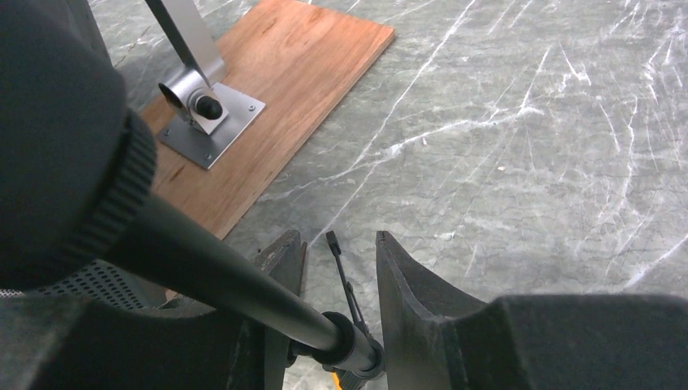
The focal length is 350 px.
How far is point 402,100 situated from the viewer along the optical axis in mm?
388

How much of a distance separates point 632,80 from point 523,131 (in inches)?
4.82

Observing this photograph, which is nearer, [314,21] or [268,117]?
[268,117]

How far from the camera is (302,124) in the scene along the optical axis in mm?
384

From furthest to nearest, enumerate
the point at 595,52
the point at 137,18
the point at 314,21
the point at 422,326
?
the point at 137,18
the point at 314,21
the point at 595,52
the point at 422,326

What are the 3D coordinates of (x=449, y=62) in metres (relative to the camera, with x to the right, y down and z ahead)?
(0.114, -0.150, 0.402)

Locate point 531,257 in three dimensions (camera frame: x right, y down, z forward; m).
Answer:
(0.146, 0.052, 0.283)

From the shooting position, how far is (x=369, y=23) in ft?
1.46

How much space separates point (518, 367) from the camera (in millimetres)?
30

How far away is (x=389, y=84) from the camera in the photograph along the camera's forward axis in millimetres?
402

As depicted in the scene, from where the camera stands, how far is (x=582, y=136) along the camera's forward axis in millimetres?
326

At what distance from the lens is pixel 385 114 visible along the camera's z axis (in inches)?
15.05

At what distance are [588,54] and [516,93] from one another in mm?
92

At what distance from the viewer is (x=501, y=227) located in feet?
0.98

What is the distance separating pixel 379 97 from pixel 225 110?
17.6cm

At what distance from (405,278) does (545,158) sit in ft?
0.95

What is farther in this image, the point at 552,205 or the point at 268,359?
the point at 552,205

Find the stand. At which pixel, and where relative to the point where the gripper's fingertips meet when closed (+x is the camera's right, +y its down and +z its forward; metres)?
(212,272), offset (-0.016, -0.006, -0.093)
